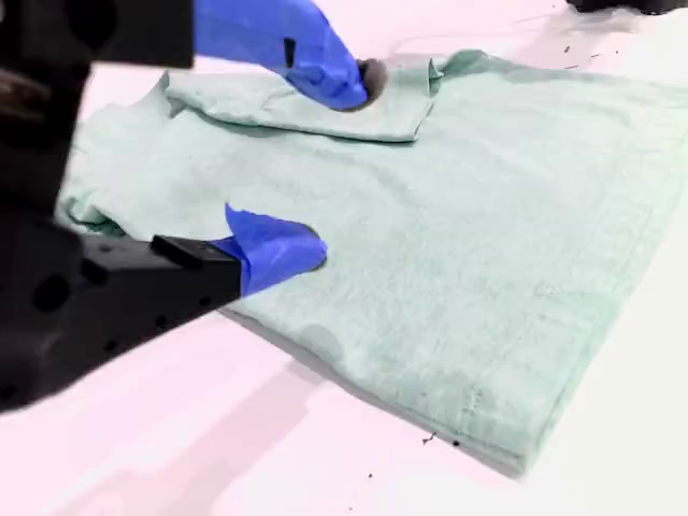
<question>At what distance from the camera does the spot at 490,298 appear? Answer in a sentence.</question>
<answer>The range from the camera to the spot at 490,298 is 22.1 centimeters.</answer>
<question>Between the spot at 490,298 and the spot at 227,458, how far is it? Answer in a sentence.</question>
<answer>Measured in 3D, the distance from the spot at 227,458 to the spot at 490,298 is 15.2 centimeters.</answer>
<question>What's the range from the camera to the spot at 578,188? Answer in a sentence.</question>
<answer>In this image, the depth of the spot at 578,188 is roughly 26.2 centimeters.</answer>
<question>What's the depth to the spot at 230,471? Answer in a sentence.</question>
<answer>The distance between the lens and the spot at 230,471 is 19.1 centimeters.</answer>
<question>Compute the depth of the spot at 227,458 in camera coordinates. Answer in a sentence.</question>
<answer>Relative to the camera, the spot at 227,458 sits at a depth of 19.6 centimeters.</answer>
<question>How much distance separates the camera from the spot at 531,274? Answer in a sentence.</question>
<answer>The distance from the camera to the spot at 531,274 is 22.8 centimeters.</answer>
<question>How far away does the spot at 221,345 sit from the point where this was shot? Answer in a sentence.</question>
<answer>Seen from the camera, the spot at 221,345 lies at a depth of 24.0 centimeters.</answer>
